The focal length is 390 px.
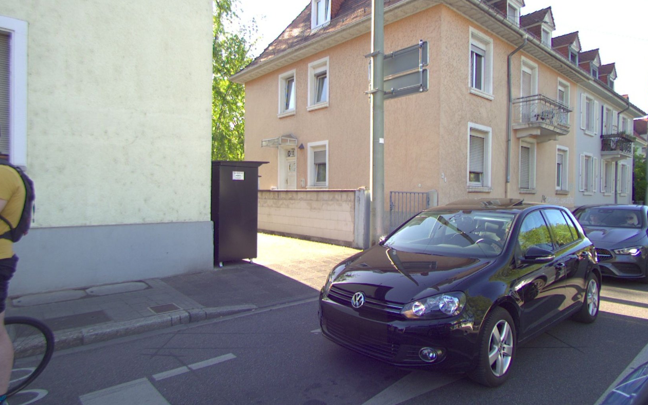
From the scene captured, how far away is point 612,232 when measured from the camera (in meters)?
7.65

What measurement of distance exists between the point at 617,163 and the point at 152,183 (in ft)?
95.4

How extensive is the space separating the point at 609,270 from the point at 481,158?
24.8 feet

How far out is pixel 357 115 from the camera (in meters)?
14.7

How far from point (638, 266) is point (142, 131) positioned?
890 centimetres

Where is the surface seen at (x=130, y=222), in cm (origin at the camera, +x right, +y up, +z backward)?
(-313, -31, -623)

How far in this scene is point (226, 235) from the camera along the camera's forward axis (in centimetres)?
740

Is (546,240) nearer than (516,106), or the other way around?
(546,240)

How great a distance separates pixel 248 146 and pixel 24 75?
15.4 m

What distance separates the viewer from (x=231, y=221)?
742 cm

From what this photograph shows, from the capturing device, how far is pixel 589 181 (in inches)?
897

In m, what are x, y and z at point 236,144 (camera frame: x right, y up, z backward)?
(-6.26, 4.01, -27.84)

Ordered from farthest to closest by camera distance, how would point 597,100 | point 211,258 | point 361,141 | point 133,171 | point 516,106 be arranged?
1. point 597,100
2. point 516,106
3. point 361,141
4. point 211,258
5. point 133,171

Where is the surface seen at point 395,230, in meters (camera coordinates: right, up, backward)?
(0.85, -0.33, -4.75)

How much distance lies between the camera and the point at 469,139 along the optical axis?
13.4m

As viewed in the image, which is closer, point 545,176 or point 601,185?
point 545,176

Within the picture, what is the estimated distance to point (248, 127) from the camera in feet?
67.3

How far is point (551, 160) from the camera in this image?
1833cm

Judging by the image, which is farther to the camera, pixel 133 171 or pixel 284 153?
pixel 284 153

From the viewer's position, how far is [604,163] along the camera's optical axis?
943 inches

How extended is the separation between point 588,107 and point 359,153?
49.3ft

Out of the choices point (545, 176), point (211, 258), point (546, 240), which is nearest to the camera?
point (546, 240)

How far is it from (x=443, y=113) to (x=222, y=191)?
784cm
